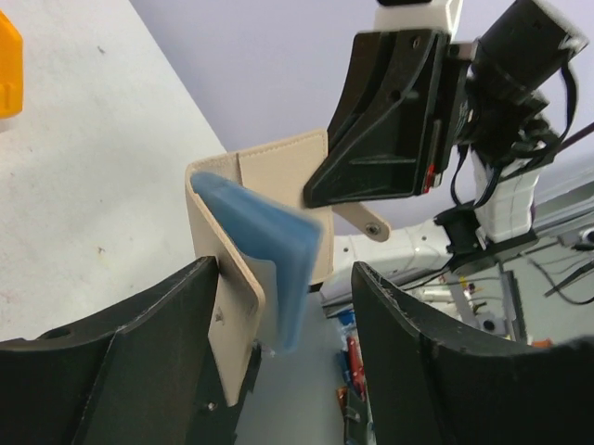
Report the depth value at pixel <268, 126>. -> 74.7 centimetres
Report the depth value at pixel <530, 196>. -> 42.3 centimetres
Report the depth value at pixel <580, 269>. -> 57.7 centimetres
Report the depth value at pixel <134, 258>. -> 41.1 centimetres
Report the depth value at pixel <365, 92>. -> 22.3 centimetres
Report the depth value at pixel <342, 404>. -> 72.1 centimetres
